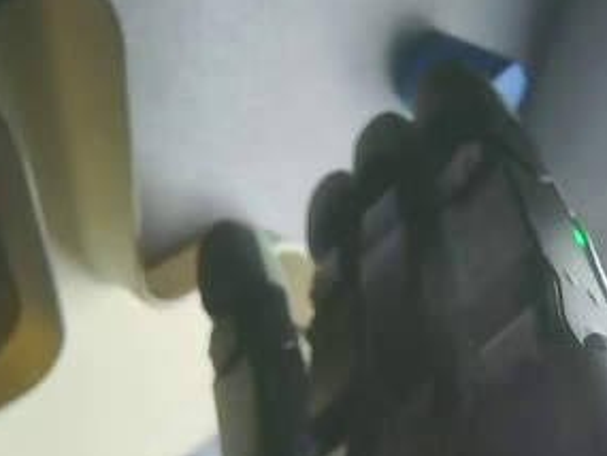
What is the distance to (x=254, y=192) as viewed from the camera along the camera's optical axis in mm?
242

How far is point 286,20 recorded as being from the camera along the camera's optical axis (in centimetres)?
21.9

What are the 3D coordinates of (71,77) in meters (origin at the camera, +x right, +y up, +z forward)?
(-0.050, 0.031, 0.161)

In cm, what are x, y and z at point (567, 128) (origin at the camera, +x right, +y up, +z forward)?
(14.1, 5.2, 38.6)

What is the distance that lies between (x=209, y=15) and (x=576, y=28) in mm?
242

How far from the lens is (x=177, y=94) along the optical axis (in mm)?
197

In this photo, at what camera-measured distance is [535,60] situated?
0.379 metres

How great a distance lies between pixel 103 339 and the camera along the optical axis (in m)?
0.212

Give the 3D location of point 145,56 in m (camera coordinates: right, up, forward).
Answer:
(-0.038, 0.041, 0.184)

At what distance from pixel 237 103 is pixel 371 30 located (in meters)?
0.064

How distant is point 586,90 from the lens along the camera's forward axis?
0.373m

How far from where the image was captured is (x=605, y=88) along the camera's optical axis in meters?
0.365

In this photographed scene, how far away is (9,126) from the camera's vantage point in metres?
0.157

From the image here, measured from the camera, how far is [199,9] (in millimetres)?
191
